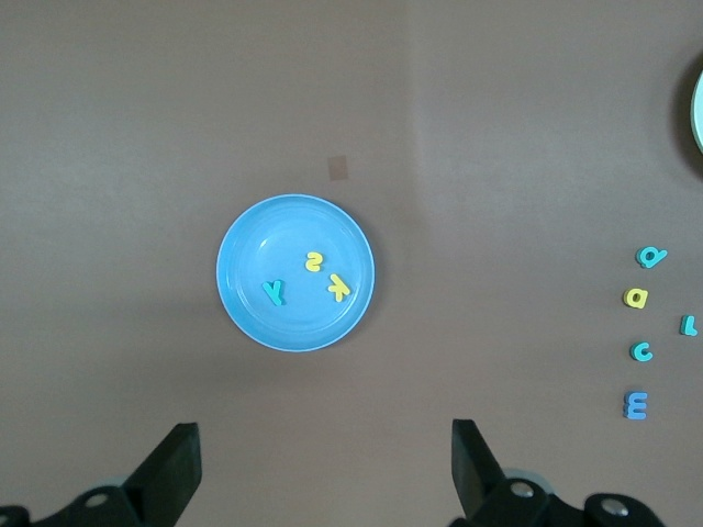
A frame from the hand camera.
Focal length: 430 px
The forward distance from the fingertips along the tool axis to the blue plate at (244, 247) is 38.2 cm.
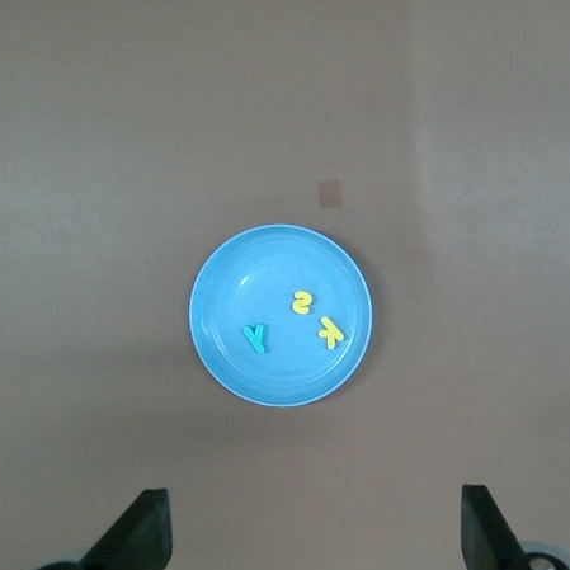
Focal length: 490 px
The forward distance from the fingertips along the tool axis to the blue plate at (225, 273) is 38.1 cm.
